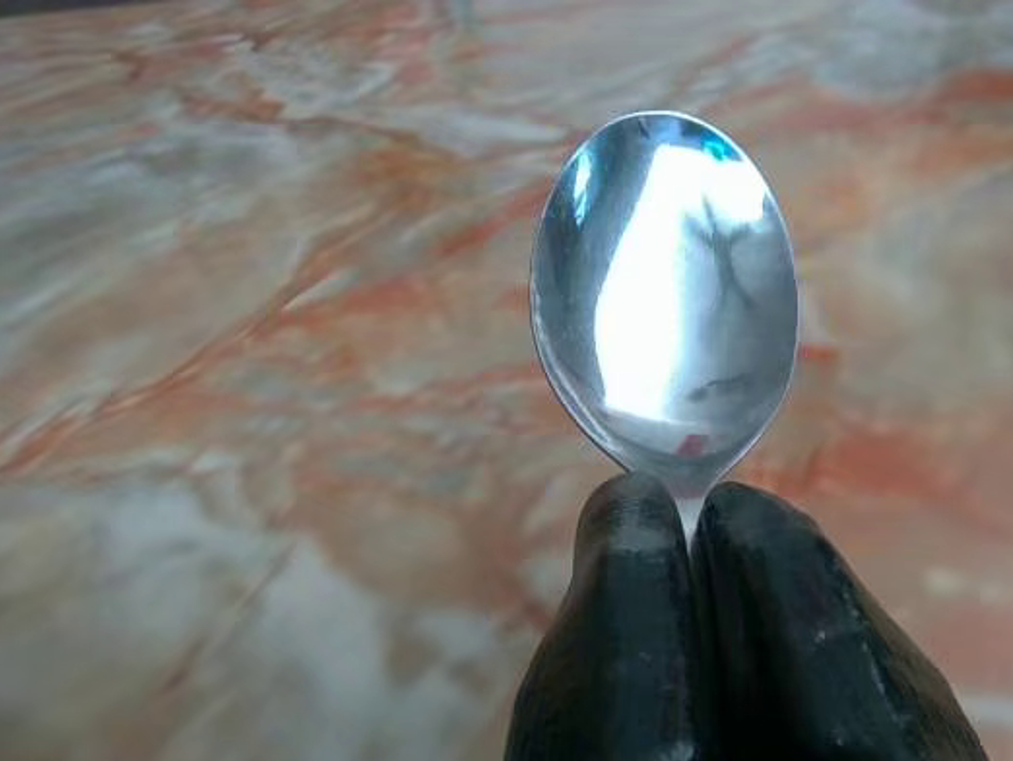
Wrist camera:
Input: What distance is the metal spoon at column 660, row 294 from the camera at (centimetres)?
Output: approximately 11.8 cm
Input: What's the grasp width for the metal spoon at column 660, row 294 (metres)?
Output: approximately 0.048 m
